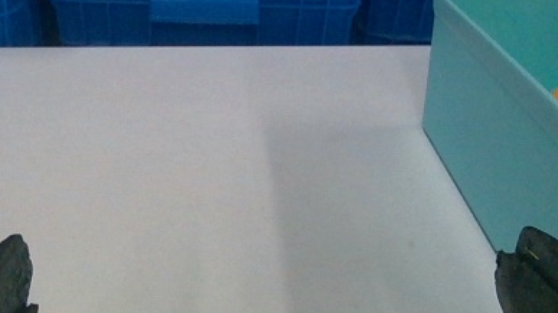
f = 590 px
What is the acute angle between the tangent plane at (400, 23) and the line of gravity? 2°.
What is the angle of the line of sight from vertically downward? 55°.
